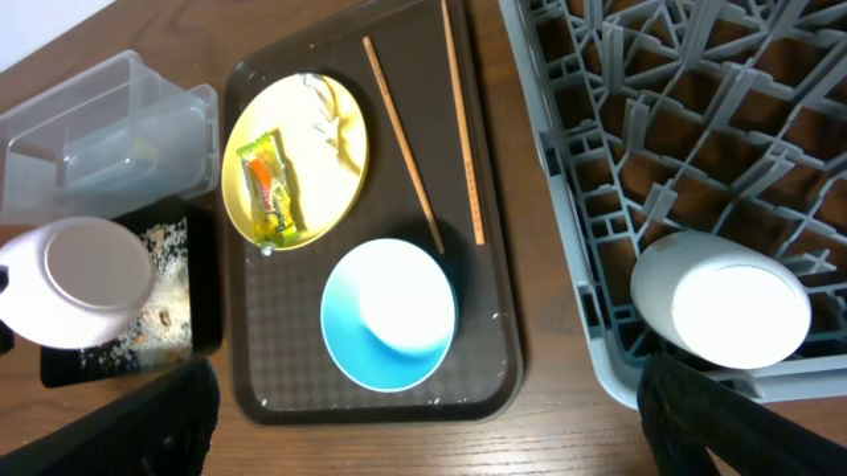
Along the approach axis only, how far from the fingertips to the blue bowl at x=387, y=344? Answer: around 23.5 cm
Along the approach axis only, how far from the fingertips to the crinkly green-and-orange wrapper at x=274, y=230? Answer: around 32.5 cm
Along the approach axis only, how far from the fingertips to the white cup at x=719, y=298? Answer: around 10.3 cm
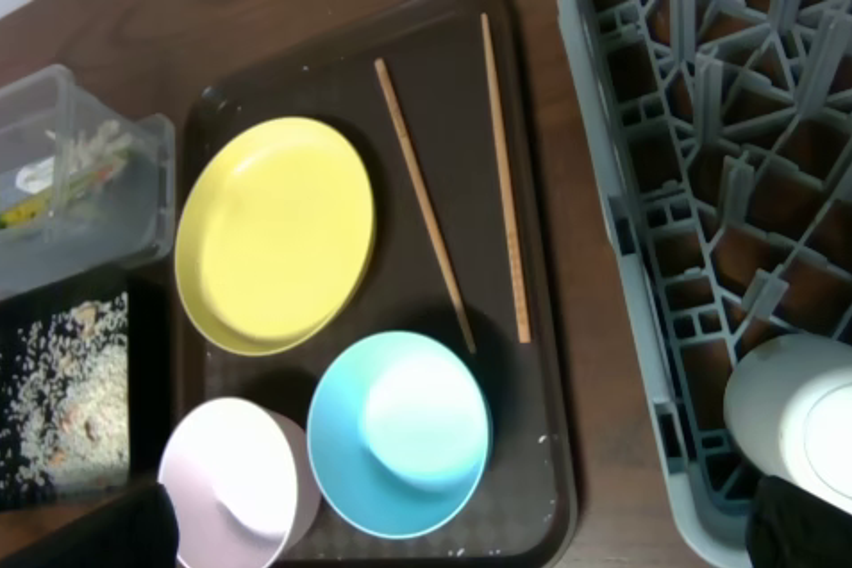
Along the approach axis only, how far from the fingertips to the white cup at x=838, y=422? Answer: around 10.3 cm
Along the approach axis only, how far from the fingertips to the blue bowl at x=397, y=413? Answer: around 25.1 cm
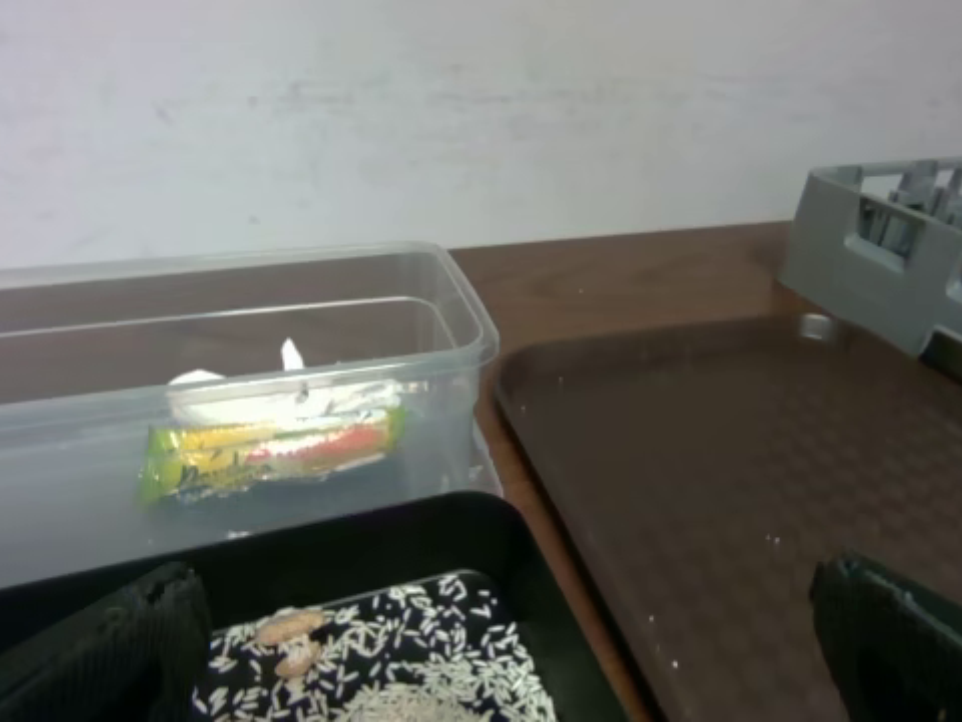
Along the approach axis only, how far from the fingertips to the crinkly green-and-orange wrapper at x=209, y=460? Answer: around 14.3 cm
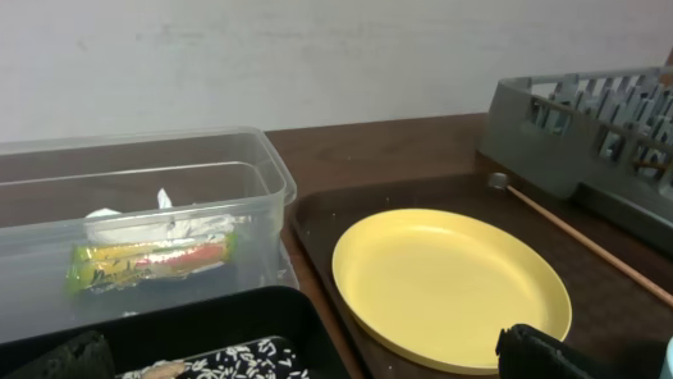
Along the approach axis only, how far from the fingertips to the crinkly green-and-orange wrapper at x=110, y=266? Answer: around 14.3 cm
